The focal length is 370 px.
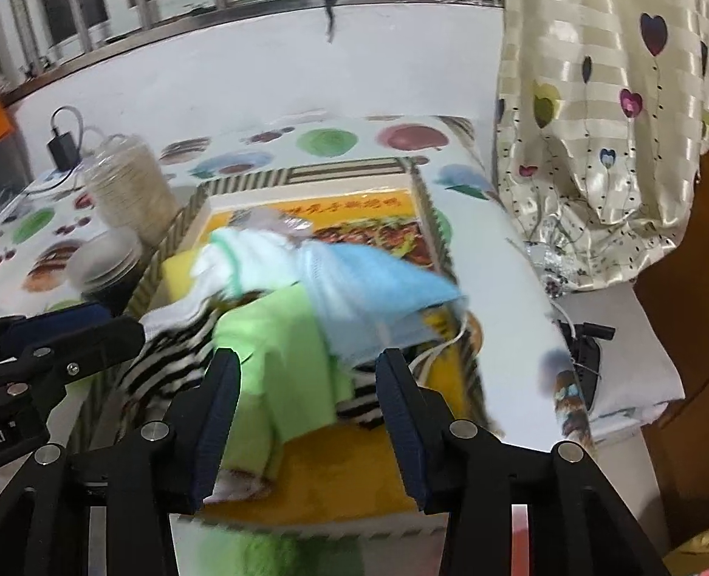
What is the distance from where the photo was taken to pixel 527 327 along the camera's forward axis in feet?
0.807

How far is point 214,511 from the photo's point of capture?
0.158 m

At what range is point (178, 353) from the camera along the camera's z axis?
186 millimetres

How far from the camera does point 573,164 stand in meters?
0.513

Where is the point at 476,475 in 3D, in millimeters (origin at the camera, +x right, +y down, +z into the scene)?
(26, 38, 67)

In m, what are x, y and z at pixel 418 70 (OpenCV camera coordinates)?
(0.117, -0.355, 0.539)

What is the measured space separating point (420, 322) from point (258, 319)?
0.269 feet

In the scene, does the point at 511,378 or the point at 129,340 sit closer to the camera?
the point at 129,340

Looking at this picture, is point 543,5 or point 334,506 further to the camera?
point 543,5

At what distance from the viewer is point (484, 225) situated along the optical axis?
32.9 centimetres

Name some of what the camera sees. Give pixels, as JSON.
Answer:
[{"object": "glossy striped cream curtain", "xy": [611, 58]}]

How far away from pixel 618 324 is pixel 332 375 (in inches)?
22.76

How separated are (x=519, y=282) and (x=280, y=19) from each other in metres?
0.516

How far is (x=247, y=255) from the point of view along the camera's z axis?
0.730ft

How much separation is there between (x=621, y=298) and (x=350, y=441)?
61.7 centimetres

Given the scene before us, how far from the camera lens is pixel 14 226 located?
422 millimetres

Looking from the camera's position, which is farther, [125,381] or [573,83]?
[573,83]

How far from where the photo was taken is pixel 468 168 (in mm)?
409
